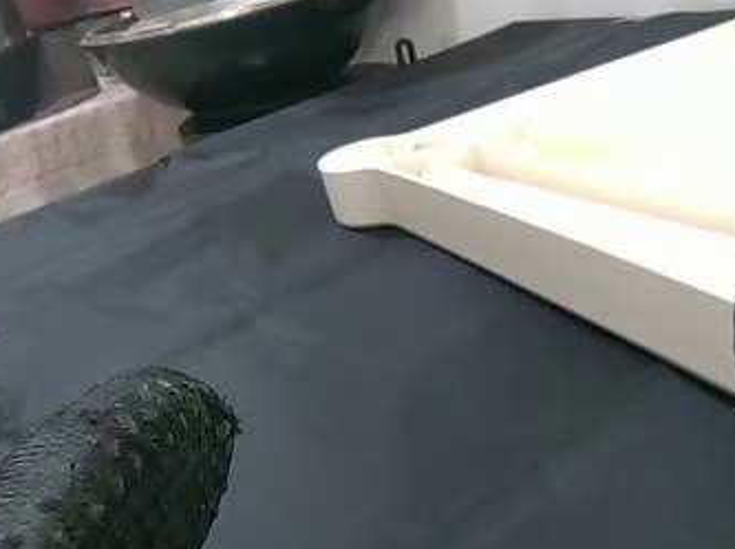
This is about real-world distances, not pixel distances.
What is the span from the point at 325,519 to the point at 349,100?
0.55 metres

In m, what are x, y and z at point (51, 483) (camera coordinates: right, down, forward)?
(-0.025, 0.017, 0.073)

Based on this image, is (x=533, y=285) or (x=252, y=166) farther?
(x=252, y=166)

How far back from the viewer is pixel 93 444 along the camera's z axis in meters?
0.08

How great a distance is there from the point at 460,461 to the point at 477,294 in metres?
0.12

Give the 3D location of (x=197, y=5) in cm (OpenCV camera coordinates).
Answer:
(-17.5, -28.1, 96.6)

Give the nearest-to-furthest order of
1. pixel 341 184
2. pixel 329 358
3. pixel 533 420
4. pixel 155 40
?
pixel 533 420, pixel 329 358, pixel 341 184, pixel 155 40

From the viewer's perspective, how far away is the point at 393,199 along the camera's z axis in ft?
1.53

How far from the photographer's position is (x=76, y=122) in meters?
1.19

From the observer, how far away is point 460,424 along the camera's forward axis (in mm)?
297

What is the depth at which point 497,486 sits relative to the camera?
0.862 feet

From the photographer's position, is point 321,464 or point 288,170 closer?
point 321,464

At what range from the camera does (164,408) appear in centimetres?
8.6

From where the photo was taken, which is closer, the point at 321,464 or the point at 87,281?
the point at 321,464

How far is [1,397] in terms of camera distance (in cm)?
40.1

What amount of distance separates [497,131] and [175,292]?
18.6 cm

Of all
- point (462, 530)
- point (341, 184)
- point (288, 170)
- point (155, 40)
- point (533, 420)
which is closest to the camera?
point (462, 530)

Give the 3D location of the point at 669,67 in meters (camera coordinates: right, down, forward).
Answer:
(0.186, -0.128, 0.544)

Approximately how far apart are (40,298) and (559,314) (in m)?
0.30

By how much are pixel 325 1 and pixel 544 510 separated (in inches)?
30.49

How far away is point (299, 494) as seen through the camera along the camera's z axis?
0.927 ft

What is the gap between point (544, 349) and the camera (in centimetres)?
32.8

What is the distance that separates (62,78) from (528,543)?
1153mm
